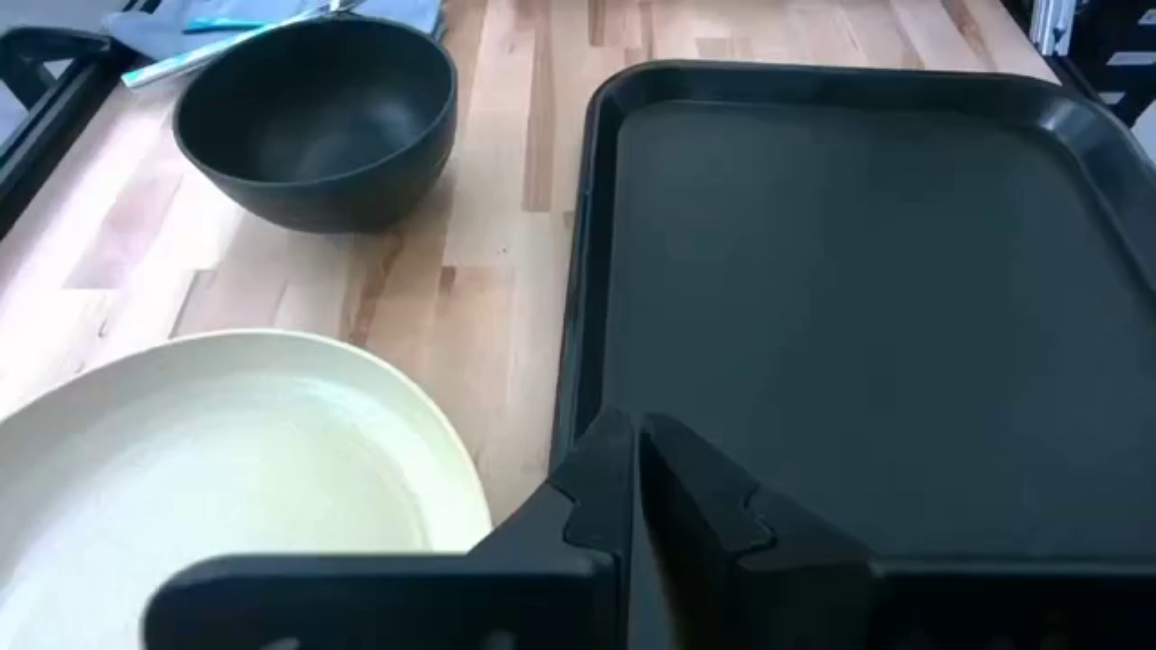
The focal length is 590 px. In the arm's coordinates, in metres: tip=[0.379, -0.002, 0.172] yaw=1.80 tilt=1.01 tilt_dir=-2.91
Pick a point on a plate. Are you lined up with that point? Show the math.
Plate: pixel (215, 450)
Where the gripper would land if lowered straight down: (609, 631)
Gap right in the picture: about -0.187 m
Gap up in the picture: about 0.075 m
Picture right, in the arm's axes = (cos(yaw), sin(yaw)) = (cos(1.80), sin(1.80)) = (-0.227, 0.974)
Picture up, in the arm's axes = (-sin(yaw), cos(yaw)) = (-0.974, -0.227)
Move = gap right * picture right + gap up * picture up = -0.187 * (-0.227, 0.974) + 0.075 * (-0.974, -0.227) = (-0.031, -0.199) m
New position = tip + move = (0.379, -0.002) + (-0.031, -0.199) = (0.348, -0.201) m
Distance to move = sqrt((-0.031)^2 + (-0.199)^2) = 0.201 m
Lined up (within 0.02 m)? 0.201 >= 0.02, so no
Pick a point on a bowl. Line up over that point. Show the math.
Bowl: pixel (318, 118)
Where the gripper would land if lowered straight down: (609, 631)
Gap right in the picture: about -0.188 m
Gap up in the picture: about 0.304 m
Picture right, in the arm's axes = (cos(yaw), sin(yaw)) = (cos(1.80), sin(1.80)) = (-0.227, 0.974)
Picture up, in the arm's axes = (-sin(yaw), cos(yaw)) = (-0.974, -0.227)
Move = gap right * picture right + gap up * picture up = -0.188 * (-0.227, 0.974) + 0.304 * (-0.974, -0.227) = (-0.253, -0.252) m
New position = tip + move = (0.379, -0.002) + (-0.253, -0.252) = (0.126, -0.254) m
Distance to move = sqrt((-0.253)^2 + (-0.252)^2) = 0.357 m
Lined up to begin with (within 0.02 m)? 0.357 >= 0.02, so no
